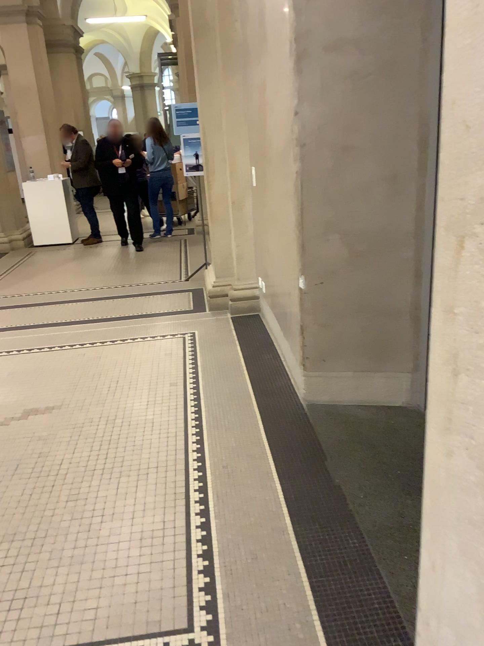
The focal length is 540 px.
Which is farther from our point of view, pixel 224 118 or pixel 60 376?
pixel 224 118

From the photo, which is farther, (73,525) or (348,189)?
(348,189)

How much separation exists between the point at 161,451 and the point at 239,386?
785 mm

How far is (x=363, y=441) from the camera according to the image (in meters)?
2.66

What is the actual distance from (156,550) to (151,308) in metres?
3.14

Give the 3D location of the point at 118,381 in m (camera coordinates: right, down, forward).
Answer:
(-0.82, 0.40, 3.54)

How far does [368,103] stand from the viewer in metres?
2.51

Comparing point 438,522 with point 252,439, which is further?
point 252,439

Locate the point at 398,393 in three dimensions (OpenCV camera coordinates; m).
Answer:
(0.86, 0.40, 2.99)

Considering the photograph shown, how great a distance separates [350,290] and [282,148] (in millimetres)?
834

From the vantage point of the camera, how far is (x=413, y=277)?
108 inches

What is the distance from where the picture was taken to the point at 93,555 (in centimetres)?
205

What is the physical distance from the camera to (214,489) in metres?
2.38

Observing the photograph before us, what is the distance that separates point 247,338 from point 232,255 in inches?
37.0

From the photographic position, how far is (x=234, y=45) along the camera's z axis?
155 inches

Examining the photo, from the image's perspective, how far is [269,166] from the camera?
3.51 metres

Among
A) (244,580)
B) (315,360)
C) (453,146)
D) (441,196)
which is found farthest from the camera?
(315,360)

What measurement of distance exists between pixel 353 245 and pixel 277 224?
0.67 meters

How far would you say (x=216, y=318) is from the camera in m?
4.64

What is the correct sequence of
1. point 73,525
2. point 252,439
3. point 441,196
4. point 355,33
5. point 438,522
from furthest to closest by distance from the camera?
point 252,439
point 355,33
point 73,525
point 438,522
point 441,196

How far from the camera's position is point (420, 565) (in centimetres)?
104

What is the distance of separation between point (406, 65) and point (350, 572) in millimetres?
2140

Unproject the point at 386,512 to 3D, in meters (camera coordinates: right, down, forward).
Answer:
(0.58, 0.77, 2.17)
